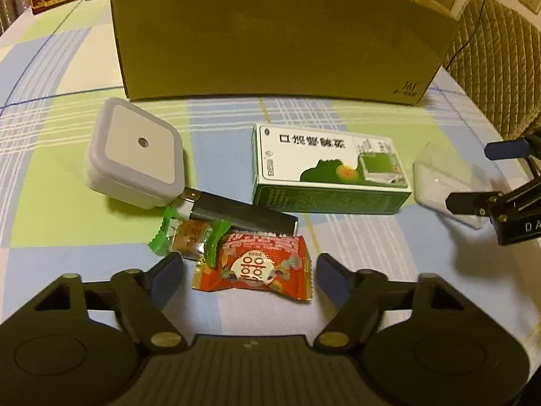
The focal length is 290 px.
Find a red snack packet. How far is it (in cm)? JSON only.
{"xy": [250, 260], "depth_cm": 15.6}
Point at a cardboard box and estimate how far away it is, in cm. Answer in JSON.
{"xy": [303, 170], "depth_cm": 18.2}
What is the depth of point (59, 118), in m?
0.22
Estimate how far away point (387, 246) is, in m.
0.19
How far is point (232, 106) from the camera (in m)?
0.26
